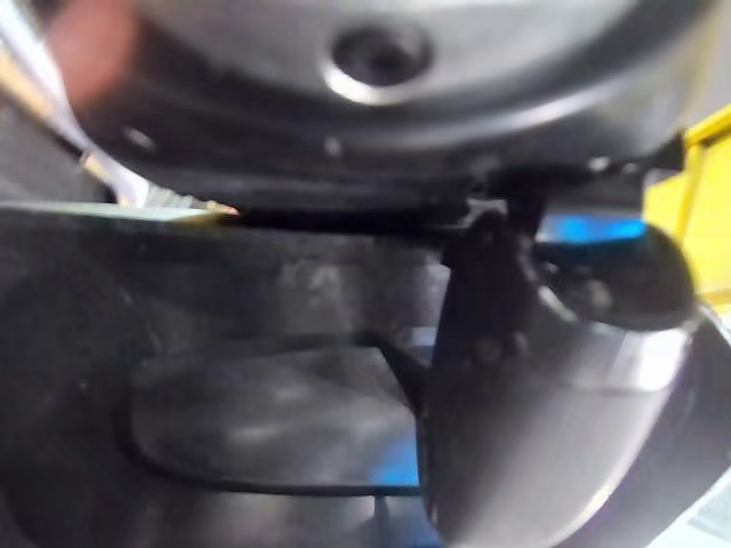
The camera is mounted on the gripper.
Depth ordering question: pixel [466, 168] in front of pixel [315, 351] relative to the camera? yep
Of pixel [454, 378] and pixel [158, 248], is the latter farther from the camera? yep
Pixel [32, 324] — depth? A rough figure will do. 9 centimeters.
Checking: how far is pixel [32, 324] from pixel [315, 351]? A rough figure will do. Around 8 centimeters, point to point.
